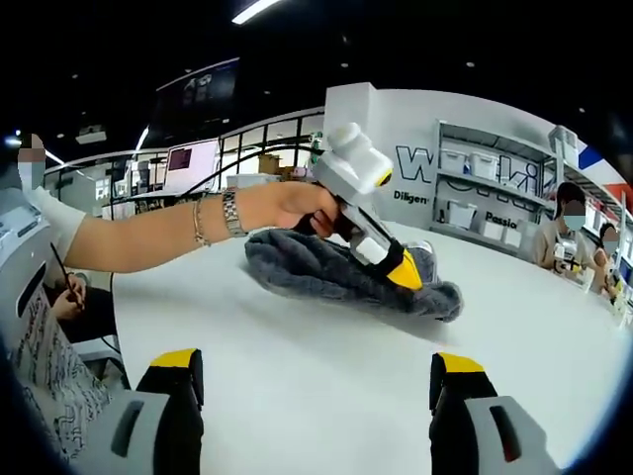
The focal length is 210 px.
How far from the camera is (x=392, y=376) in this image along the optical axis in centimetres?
16.5

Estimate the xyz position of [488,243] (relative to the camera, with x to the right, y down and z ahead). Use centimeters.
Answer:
(209.7, -12.2, 192.4)

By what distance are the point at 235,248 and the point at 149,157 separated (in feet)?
20.618

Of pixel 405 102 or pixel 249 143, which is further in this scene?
pixel 249 143

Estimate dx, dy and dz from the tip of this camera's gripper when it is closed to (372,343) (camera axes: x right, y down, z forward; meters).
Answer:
(0.050, 0.045, 0.084)

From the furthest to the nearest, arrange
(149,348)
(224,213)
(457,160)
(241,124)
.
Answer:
(241,124) > (457,160) > (224,213) > (149,348)

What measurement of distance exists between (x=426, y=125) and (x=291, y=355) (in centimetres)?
333.7

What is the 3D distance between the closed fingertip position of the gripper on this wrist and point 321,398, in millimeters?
65

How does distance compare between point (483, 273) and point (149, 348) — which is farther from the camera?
point (483, 273)

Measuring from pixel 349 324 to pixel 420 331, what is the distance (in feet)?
0.313

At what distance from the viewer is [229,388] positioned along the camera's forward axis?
5.43 inches

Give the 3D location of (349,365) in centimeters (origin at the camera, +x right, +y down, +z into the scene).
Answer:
(3.2, 10.8, 18.0)

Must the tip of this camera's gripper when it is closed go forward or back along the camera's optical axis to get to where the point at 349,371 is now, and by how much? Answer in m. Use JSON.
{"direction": "forward", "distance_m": 0.045}

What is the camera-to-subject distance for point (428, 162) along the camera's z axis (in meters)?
2.493

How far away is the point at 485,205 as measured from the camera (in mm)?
2155

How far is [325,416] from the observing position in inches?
4.91

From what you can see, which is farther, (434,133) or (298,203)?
(434,133)

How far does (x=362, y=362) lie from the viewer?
18.4 centimetres

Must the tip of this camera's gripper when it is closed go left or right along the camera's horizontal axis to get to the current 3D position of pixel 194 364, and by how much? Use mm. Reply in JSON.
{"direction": "left", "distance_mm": 71}

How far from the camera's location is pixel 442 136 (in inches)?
83.44

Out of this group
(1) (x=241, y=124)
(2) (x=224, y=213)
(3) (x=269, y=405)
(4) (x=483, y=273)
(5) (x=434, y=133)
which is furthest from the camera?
(1) (x=241, y=124)

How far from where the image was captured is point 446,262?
0.512m

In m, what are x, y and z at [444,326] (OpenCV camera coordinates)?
(0.178, 0.101, 0.240)

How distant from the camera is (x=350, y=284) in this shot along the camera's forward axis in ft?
0.977

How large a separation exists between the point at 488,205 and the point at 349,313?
3.083 m

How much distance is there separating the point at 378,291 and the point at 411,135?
3.138 meters

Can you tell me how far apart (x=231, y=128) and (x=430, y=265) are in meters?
6.282
